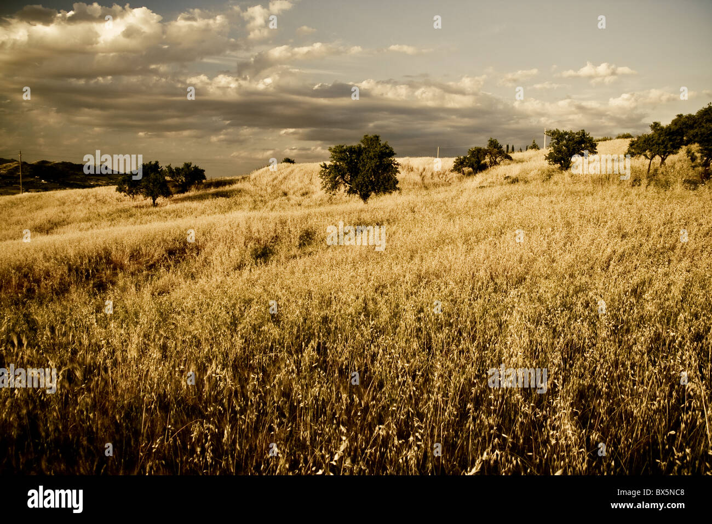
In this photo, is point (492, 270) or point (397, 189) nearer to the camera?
point (492, 270)

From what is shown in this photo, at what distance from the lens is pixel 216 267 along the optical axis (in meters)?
9.77

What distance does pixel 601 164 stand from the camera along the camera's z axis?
26.8 m

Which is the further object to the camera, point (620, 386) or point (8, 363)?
point (8, 363)

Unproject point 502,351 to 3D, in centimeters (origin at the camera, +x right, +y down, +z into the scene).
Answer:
(174, 106, 373)

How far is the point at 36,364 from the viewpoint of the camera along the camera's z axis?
3.79m

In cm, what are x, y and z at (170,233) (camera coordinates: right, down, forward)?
(-807, -125, 1363)

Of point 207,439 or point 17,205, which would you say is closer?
point 207,439

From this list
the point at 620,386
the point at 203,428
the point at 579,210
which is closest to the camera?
the point at 203,428

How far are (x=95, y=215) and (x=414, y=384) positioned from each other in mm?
37416

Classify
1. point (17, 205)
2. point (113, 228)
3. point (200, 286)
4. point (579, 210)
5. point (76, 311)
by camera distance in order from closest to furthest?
point (76, 311)
point (200, 286)
point (579, 210)
point (113, 228)
point (17, 205)

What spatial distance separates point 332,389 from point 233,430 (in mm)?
909

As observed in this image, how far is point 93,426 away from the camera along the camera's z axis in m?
2.62

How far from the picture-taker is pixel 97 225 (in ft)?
87.8

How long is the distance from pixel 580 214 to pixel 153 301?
13284mm

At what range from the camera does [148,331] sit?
454 centimetres

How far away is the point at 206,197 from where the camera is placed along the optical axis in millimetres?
37375

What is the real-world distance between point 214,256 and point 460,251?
8010mm

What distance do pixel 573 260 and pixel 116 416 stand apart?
870cm

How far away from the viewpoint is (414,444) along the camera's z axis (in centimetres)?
231

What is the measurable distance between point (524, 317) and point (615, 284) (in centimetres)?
284

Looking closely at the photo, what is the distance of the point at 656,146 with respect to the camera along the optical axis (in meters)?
21.4

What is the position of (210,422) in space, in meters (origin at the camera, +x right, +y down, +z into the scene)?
(-1.25, 1.38, 2.69)
